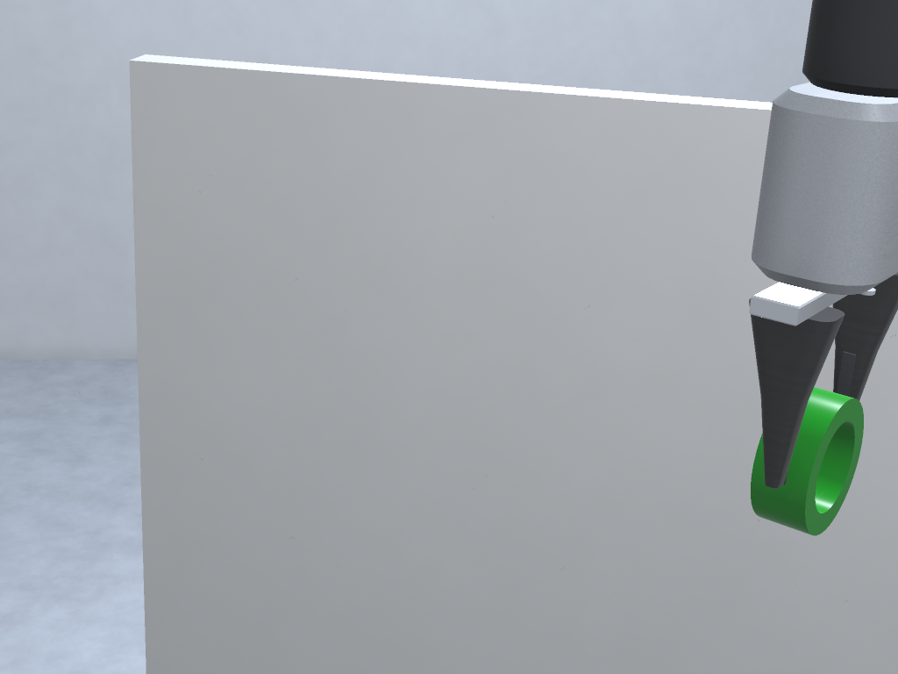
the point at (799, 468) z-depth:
0.415 meters
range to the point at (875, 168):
0.369 meters
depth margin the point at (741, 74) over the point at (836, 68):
2.519 meters
